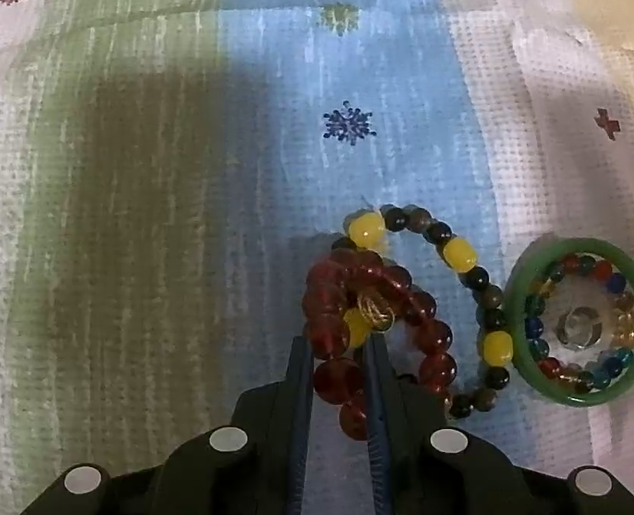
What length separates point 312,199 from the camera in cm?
18.4

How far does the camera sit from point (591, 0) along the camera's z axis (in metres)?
0.238

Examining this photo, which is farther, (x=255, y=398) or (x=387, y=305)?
(x=387, y=305)

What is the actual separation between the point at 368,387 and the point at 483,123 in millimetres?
146

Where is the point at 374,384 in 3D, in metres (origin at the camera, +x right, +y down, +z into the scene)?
(0.013, 0.028, 0.101)

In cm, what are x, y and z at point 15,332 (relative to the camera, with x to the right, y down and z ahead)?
(-11.5, 3.0, 15.2)

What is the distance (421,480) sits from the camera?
0.073 m

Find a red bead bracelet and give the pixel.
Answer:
[374,321]

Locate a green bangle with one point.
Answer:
[582,321]

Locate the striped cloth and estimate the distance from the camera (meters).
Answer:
(174, 76), 0.192 meters

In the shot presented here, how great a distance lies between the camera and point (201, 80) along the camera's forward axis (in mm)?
193

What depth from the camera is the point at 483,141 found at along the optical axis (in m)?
0.197

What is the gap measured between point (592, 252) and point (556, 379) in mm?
60

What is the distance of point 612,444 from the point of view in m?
0.167

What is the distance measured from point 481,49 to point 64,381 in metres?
0.238

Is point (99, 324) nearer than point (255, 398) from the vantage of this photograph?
No

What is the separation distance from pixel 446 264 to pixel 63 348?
150mm

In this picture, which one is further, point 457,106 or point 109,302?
point 457,106

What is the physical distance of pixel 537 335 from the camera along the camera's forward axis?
6.91 inches

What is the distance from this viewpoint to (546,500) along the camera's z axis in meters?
0.066
